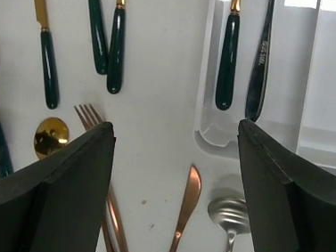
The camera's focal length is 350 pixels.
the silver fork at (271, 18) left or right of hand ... Right
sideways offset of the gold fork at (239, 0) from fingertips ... 5.0 centimetres right
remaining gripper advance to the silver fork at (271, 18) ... 14.8 centimetres
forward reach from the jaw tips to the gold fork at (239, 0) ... 16.5 centimetres
